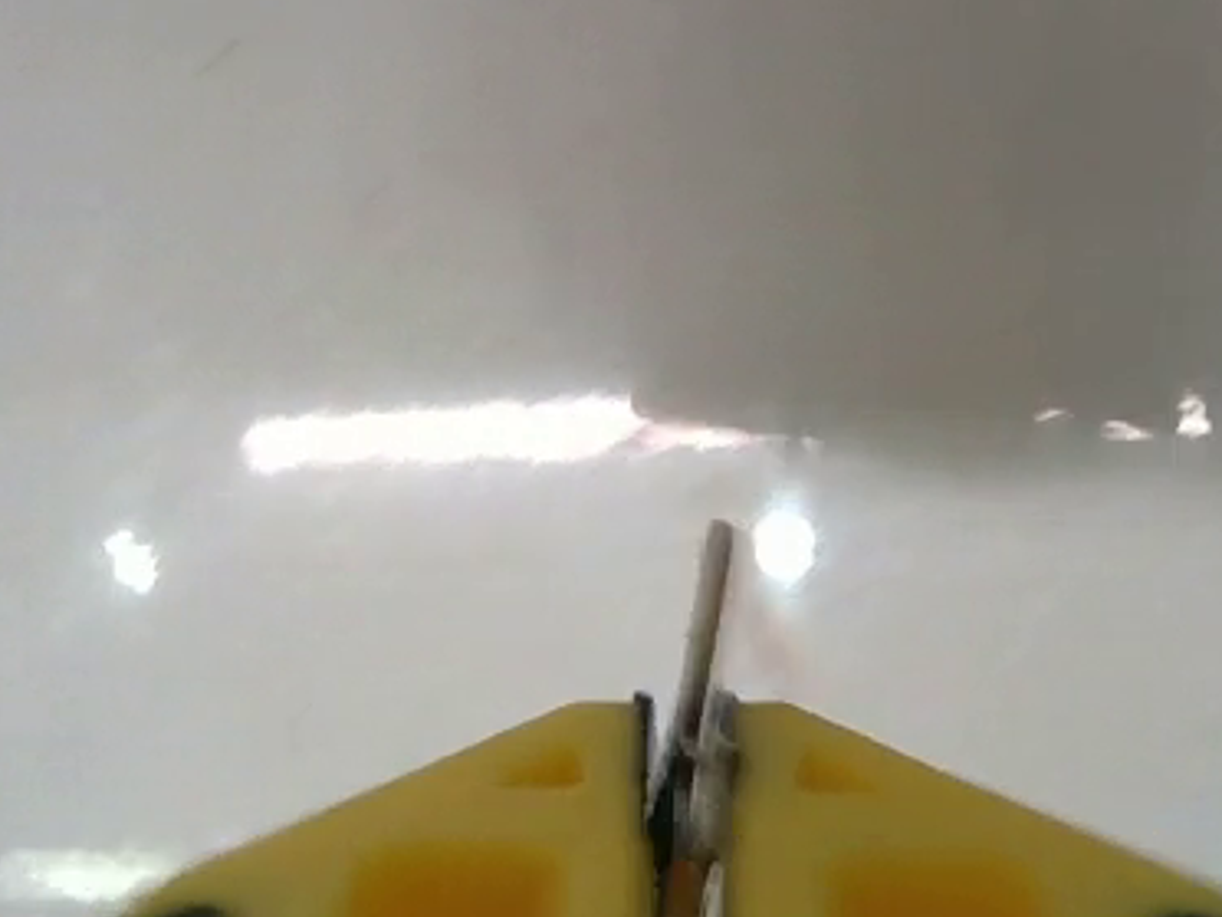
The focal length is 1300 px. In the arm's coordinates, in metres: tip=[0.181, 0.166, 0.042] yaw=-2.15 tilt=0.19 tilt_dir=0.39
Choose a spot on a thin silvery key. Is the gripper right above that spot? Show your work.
Thin silvery key: pixel (707, 619)
Spot straight below the gripper: (745, 543)
Offset right in the image ≈ -0.003 m
Offset up in the image ≈ -0.008 m
Image right, in the arm's axes = (cos(yaw), sin(yaw)) = (cos(-2.15), sin(-2.15)) = (-0.547, -0.837)
Image up, in the arm's axes = (-sin(yaw), cos(yaw)) = (0.837, -0.547)
Move = offset right * image right + offset up * image up = -0.003 * (-0.547, -0.837) + (-0.008) * (0.837, -0.547) = (-0.005, 0.007) m
Target = tip + move = (0.181, 0.166) + (-0.005, 0.007) = (0.176, 0.173) m
Distance to move = sqrt((-0.005)^2 + 0.007^2) = 0.009 m
Lined up (within 0.02 m)? 0.009 < 0.02, so yes
